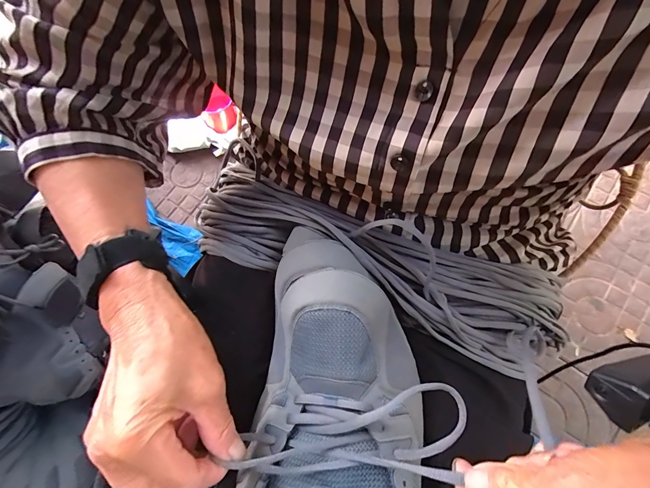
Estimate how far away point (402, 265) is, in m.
0.251
